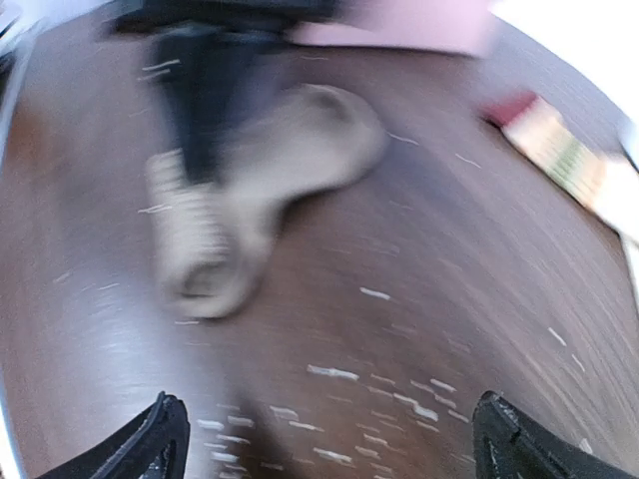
What is the projected distance from the fingertips to the striped sock @ 602,182 along the approach direction, in millimeters? Return JSON.
Answer: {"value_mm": 157}
Compute the x-y correction (end-effector frame, no approach) needed to point the gripper at the striped sock @ 602,182. I need it in millimeters. Return JSON. Use signs: + is right and down.
Answer: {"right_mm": 235, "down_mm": -43}
